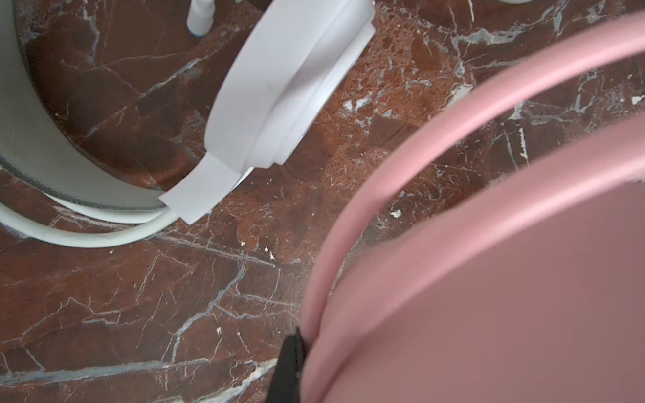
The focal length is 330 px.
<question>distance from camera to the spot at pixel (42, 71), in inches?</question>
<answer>About 7.1 in.</answer>
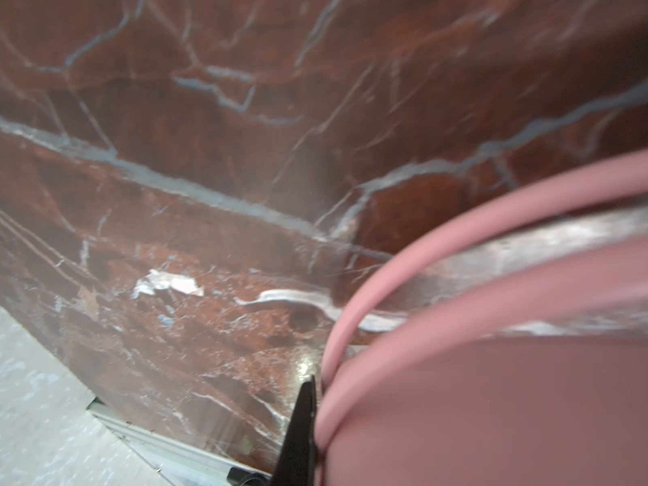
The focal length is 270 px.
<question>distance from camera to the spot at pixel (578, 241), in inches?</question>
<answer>About 2.7 in.</answer>
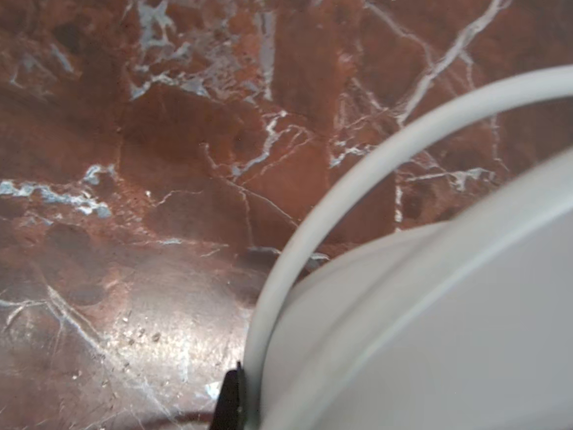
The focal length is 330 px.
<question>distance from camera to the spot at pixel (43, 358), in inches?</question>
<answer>About 5.3 in.</answer>
